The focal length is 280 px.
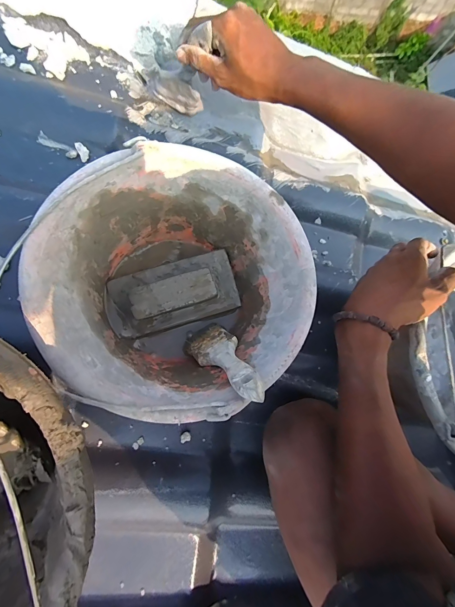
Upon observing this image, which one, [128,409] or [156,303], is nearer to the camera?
[128,409]

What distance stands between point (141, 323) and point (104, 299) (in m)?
0.054

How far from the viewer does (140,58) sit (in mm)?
413

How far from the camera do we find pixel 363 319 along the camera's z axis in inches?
10.78

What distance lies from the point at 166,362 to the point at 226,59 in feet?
1.164

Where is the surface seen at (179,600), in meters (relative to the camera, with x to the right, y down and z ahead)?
(-0.061, 0.372, 0.372)

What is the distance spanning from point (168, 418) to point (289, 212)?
0.215 metres

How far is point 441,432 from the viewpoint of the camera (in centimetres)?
31.3

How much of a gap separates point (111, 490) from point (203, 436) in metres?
0.128

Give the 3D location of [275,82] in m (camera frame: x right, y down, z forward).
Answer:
(0.052, -0.243, 0.303)

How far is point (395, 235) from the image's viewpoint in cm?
55.7

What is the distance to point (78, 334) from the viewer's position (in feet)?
0.818

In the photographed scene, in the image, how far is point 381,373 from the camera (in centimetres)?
27.9

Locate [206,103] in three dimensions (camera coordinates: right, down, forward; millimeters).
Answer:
(-36, -338, 463)

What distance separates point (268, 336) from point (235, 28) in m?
0.326

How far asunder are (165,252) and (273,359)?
8.56 inches

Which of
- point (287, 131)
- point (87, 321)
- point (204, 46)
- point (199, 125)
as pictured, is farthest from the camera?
point (287, 131)

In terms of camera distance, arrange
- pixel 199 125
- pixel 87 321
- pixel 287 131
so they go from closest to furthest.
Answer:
pixel 87 321, pixel 199 125, pixel 287 131

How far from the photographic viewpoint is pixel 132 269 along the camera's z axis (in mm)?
368

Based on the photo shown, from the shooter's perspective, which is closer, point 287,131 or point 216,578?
point 216,578

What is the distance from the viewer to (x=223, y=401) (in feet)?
0.779

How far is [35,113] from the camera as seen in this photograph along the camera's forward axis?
368 millimetres

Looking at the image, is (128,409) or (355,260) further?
(355,260)
